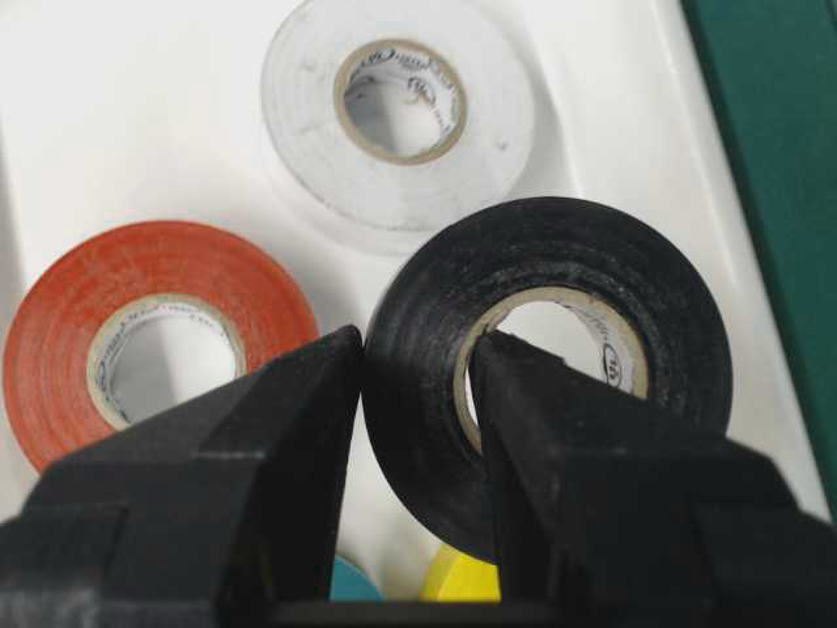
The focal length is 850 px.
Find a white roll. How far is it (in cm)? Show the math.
Location: (437, 51)
Edges: (267, 126), (532, 126)
Span in pixels = 532 - 267 = 265 px
True span: about 7.5 cm
Distance = focal length * true span / span in pixels = 850 * 7.5 / 265 = 24.1 cm
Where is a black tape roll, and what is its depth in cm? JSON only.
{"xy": [580, 254], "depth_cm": 15.3}
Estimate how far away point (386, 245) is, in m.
0.236
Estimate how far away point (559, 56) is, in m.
0.261
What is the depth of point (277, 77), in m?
0.228
